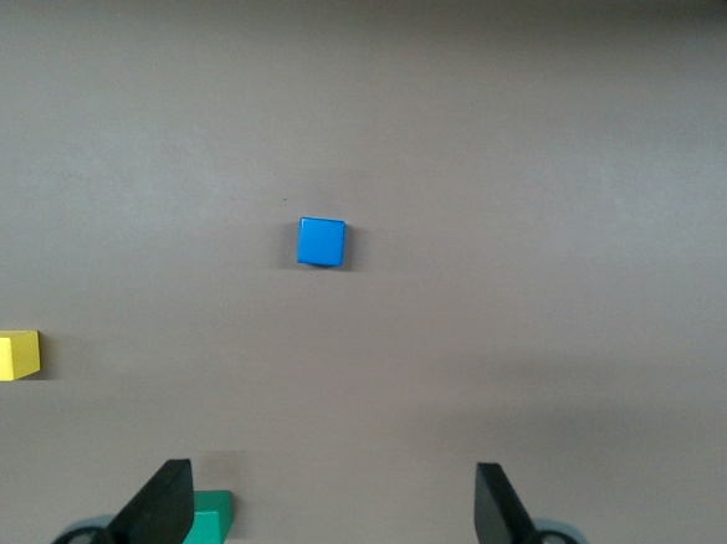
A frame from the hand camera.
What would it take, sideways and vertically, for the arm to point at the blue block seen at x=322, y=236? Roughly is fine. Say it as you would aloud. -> left by two inches, up by three inches
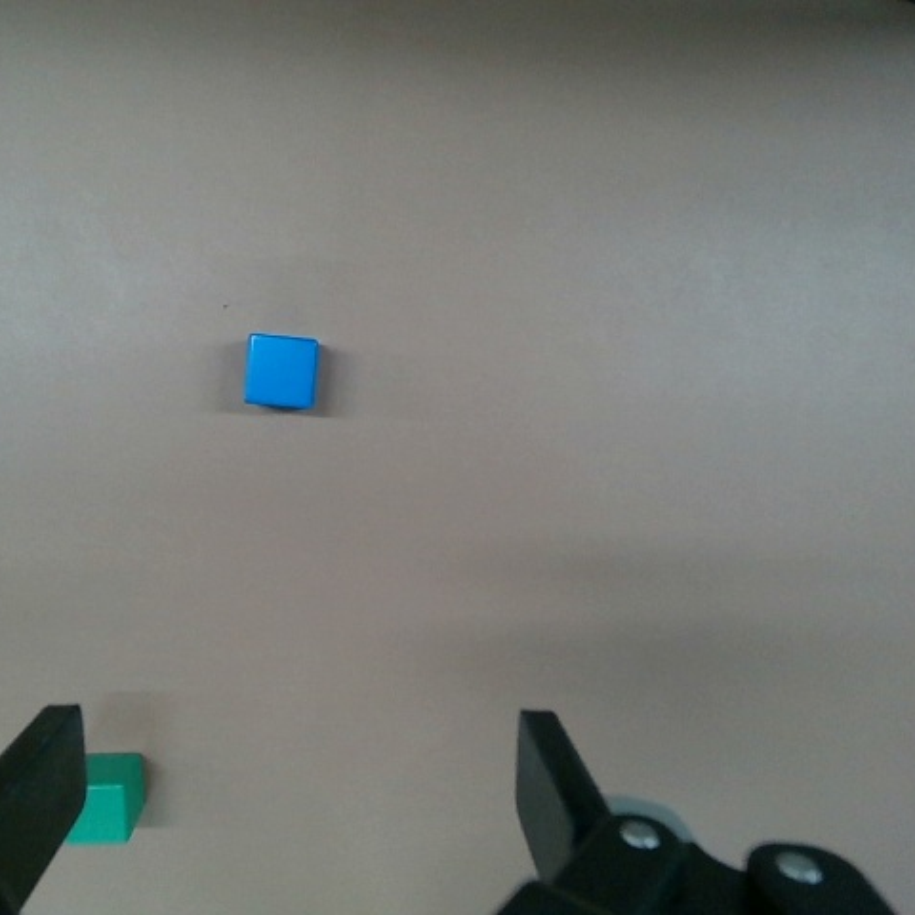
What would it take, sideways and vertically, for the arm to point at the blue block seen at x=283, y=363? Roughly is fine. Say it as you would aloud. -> left by two inches, up by three inches
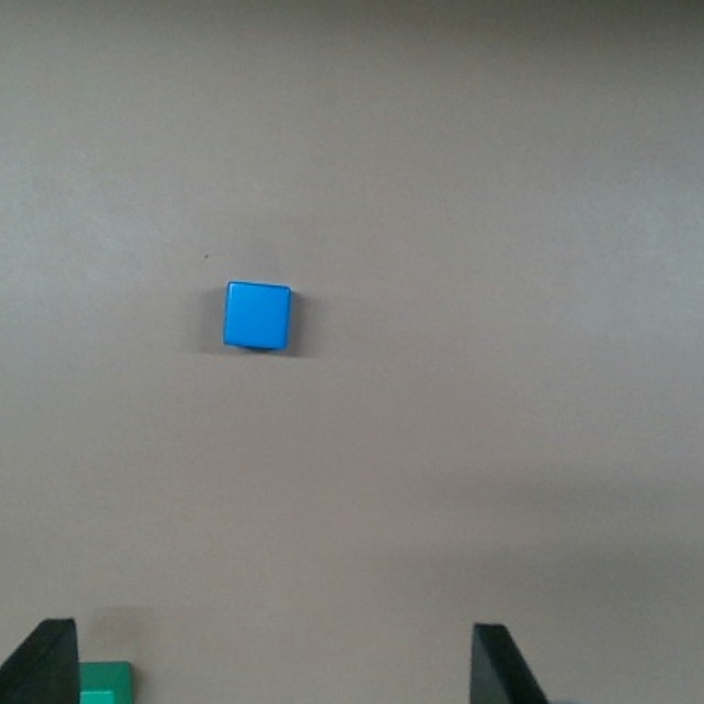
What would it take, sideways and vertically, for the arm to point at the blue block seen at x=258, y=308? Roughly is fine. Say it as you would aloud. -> left by two inches, up by three inches
